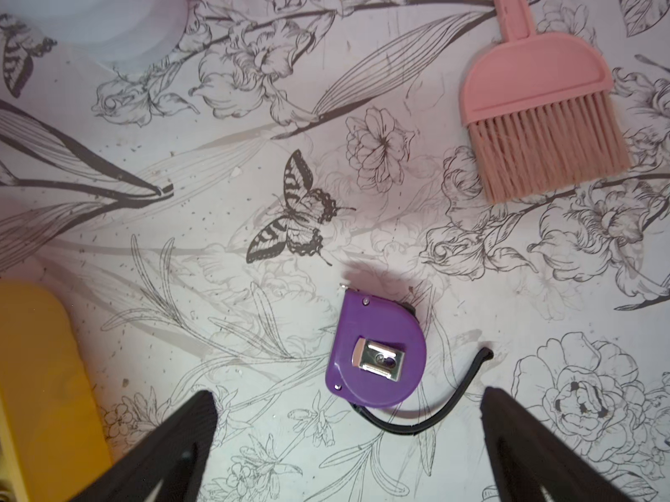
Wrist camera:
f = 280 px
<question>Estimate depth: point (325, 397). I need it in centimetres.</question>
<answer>22.1</answer>
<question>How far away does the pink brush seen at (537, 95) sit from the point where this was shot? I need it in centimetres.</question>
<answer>21.2</answer>
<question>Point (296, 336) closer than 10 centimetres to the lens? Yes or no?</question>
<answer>No</answer>
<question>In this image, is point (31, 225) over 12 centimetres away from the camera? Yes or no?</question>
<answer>Yes</answer>
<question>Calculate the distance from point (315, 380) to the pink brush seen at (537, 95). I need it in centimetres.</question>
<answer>27.2</answer>
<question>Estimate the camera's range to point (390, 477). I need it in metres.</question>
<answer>0.217</answer>
